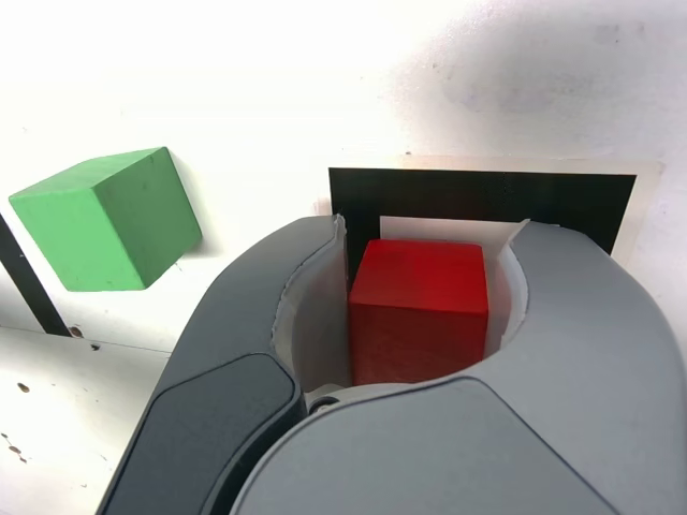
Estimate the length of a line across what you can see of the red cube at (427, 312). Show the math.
Physical span ≈ 3.8 cm
Edges: (349, 312), (487, 312)
Span in the image = 487 - 349 = 138 px
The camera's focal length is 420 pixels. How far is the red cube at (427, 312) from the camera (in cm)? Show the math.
Depth = focal length × physical span / span in the image = 420 × 3.8 / 138 = 11.6 cm
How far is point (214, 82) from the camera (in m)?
0.142
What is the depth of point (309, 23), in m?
0.125
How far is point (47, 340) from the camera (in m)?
0.256
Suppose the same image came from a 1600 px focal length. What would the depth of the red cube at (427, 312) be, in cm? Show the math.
Depth = focal length × physical span / span in the image = 1600 × 3.8 / 138 = 44.1 cm
